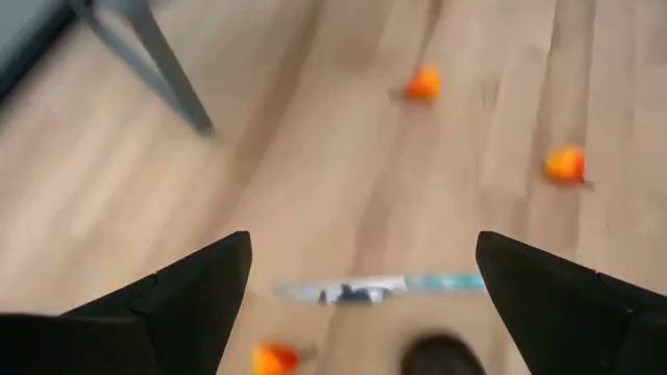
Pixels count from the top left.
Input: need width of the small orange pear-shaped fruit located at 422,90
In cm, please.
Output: 3.2
